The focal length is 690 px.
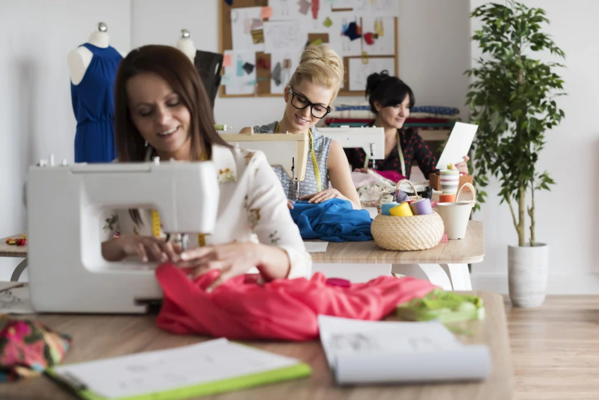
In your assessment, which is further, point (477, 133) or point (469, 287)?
point (477, 133)

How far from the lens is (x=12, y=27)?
3.71 metres

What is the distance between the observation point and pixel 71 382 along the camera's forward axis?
0.86 m

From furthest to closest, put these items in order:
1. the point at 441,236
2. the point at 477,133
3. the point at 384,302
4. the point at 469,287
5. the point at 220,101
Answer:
1. the point at 220,101
2. the point at 477,133
3. the point at 469,287
4. the point at 441,236
5. the point at 384,302

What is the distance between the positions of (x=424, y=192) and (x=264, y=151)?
0.65 m

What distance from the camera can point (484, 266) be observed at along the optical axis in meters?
4.62

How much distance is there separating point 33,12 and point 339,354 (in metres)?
3.58

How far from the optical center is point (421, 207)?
6.63 feet

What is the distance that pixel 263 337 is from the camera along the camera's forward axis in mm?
1062

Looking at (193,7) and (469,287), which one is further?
(193,7)

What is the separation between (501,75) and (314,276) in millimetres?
3178

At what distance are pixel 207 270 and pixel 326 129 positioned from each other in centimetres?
211

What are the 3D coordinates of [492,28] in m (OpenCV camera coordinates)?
(1.16, -1.03, 4.14)

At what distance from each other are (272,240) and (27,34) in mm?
2974

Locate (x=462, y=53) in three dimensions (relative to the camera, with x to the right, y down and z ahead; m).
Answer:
(1.18, -1.05, 4.98)

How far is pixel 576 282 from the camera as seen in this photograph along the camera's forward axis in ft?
14.8

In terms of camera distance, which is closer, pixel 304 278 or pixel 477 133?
pixel 304 278

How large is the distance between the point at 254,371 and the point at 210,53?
361cm

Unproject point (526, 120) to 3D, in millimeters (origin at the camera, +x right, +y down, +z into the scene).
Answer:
(1327, -462, 4047)

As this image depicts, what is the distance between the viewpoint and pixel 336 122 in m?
4.65

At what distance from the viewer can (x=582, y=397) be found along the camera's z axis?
9.09ft

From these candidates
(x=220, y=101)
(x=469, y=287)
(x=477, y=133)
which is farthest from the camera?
(x=220, y=101)

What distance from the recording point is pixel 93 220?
1296mm
